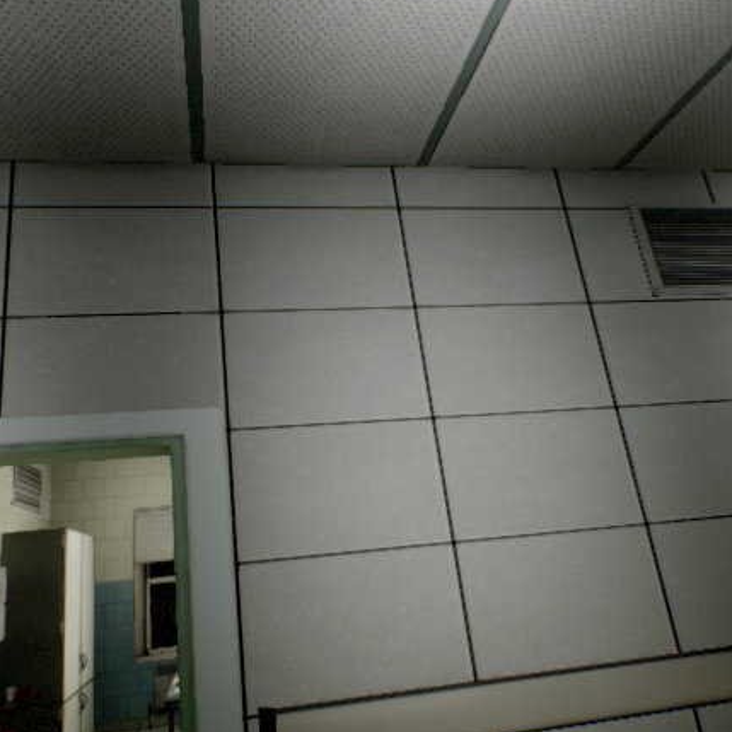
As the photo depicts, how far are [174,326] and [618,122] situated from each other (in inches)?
82.0

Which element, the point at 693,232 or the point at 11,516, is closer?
the point at 693,232

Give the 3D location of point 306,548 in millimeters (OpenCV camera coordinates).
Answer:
(-223, 666, 1917)

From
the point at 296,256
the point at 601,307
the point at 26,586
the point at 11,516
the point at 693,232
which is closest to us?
the point at 296,256

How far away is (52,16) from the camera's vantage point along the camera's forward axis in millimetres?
1670

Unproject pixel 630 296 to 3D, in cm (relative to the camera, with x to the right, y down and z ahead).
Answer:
(117, -30, 269)

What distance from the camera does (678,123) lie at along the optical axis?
8.83 ft

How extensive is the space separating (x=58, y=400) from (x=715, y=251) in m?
3.03

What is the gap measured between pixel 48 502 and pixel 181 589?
5.36m

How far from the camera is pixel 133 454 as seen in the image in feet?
6.55

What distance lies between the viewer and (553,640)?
203 cm

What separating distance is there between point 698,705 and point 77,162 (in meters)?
3.18

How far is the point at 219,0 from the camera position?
5.72 feet

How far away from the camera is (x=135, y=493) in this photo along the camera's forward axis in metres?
6.37

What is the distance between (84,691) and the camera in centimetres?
483

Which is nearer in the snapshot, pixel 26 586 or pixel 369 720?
pixel 369 720

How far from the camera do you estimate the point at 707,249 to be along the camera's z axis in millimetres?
2898

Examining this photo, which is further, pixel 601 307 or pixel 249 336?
pixel 601 307

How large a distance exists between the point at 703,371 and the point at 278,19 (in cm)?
225

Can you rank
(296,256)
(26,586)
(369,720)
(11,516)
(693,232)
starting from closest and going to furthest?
(369,720) < (296,256) < (693,232) < (26,586) < (11,516)

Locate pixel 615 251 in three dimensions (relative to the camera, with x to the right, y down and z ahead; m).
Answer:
(1.13, -0.51, 2.77)

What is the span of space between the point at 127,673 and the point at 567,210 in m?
6.27

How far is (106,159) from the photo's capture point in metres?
2.24
